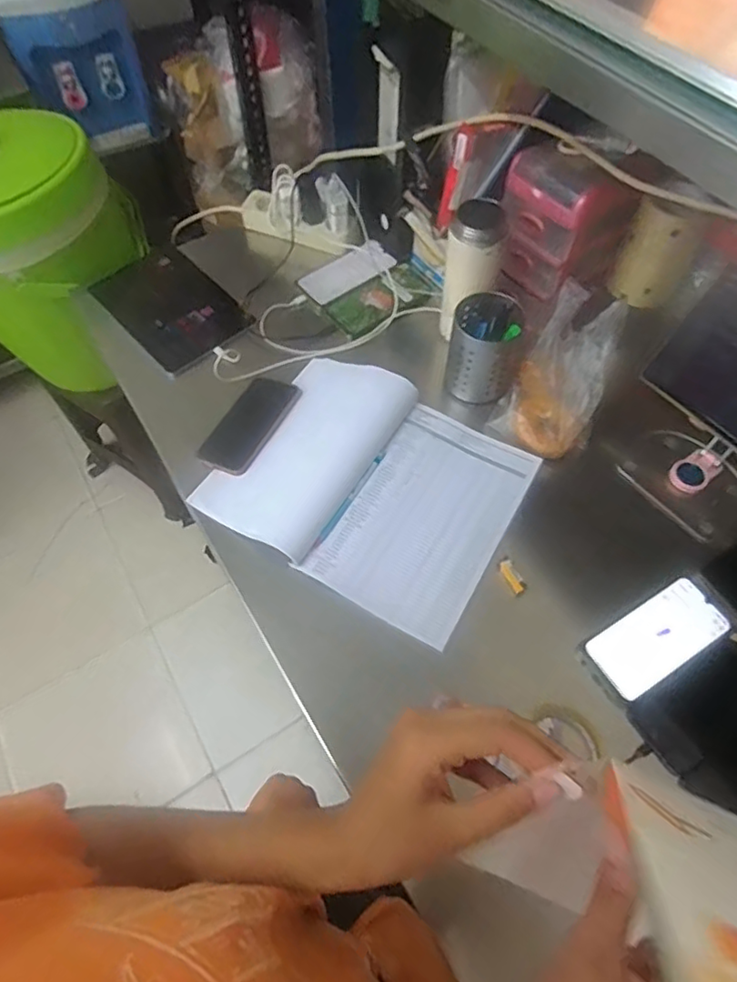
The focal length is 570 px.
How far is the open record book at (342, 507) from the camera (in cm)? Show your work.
Edge pixels: (210, 472), (460, 620)
Actual size across the line of sight ≈ 38.1 cm
Size in the image = sqrt((460 - 210)^2 + (620 - 472)^2) = 291 px
Distance = focal length * actual size / size in the image = 570 * 38.1 / 291 = 74.6 cm
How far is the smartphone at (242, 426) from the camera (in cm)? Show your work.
Edge pixels: (281, 381), (216, 469)
Actual size across the line of sight ≈ 15.2 cm
Size in the image = sqrt((281 - 216)^2 + (469 - 381)^2) = 109 px
Distance = focal length * actual size / size in the image = 570 * 15.2 / 109 = 79.5 cm
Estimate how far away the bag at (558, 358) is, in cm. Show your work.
Edge pixels: (614, 299), (532, 453)
Actual size across the line of sight ≈ 23.3 cm
Size in the image = sqrt((614 - 532)^2 + (453 - 299)^2) = 174 px
Distance = focal length * actual size / size in the image = 570 * 23.3 / 174 = 76.3 cm
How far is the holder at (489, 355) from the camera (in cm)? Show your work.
Edge pixels: (493, 291), (477, 405)
Actual size across the line of sight ≈ 16.3 cm
Size in the image = sqrt((493 - 477)^2 + (405 - 291)^2) = 115 px
Distance = focal length * actual size / size in the image = 570 * 16.3 / 115 = 80.8 cm
